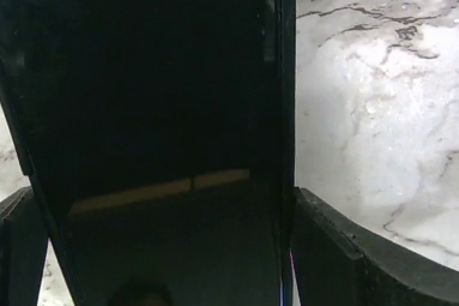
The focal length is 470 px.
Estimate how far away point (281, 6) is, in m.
0.113
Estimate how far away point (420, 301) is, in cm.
6.4
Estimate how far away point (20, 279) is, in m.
0.118
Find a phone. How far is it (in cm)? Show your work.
Location: (152, 89)
Edges: (18, 156), (294, 129)
Span in pixels = √((294 - 18)² + (156 - 129)²) = 277 px
True span ≈ 7.7 cm
Depth = focal length × true span / span in pixels = 470 × 7.7 / 277 = 13.1 cm
